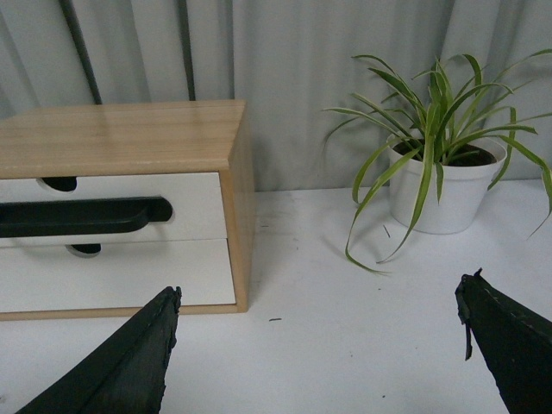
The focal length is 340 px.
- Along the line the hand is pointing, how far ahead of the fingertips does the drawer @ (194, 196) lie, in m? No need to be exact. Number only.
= 0.23
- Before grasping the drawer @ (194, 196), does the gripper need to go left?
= Yes.
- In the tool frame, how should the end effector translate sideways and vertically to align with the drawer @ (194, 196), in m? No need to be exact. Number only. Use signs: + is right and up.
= (-0.09, -0.09)
